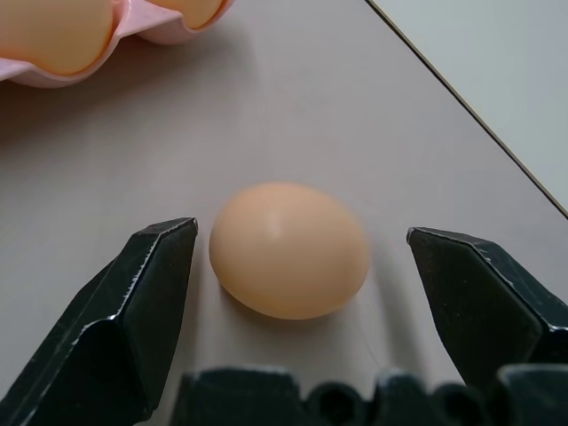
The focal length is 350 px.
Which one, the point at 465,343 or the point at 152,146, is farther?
the point at 152,146

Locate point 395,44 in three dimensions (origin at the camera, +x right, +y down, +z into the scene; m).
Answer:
(0.062, -0.090, 0.187)

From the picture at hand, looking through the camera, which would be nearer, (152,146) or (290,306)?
(290,306)

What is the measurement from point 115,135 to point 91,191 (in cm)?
2.2

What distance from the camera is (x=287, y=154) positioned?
13.5 cm

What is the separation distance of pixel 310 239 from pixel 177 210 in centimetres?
4.8

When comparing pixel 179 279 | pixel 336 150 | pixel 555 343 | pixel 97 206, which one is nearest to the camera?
pixel 555 343

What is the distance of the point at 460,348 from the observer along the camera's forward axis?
76 mm

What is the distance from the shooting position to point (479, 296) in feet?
0.227

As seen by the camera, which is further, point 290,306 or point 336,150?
point 336,150

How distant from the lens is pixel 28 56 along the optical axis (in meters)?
0.089

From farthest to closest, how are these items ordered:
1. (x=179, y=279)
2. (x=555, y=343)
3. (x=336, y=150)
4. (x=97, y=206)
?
(x=336, y=150)
(x=97, y=206)
(x=179, y=279)
(x=555, y=343)

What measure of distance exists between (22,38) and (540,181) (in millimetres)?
214

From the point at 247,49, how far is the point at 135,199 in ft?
0.277

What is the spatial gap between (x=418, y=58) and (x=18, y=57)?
0.588 feet

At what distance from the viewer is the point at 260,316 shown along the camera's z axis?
10.5 cm

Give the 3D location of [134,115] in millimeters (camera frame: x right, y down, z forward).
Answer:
(-51, -34, 122)

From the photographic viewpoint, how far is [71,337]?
54 millimetres

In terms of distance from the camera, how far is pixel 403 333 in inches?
4.44

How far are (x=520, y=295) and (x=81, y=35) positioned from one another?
0.119m

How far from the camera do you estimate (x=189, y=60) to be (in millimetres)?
139

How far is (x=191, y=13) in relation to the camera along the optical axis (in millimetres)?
117

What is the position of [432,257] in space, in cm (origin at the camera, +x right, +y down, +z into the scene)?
(3.9, 1.2, 8.9)
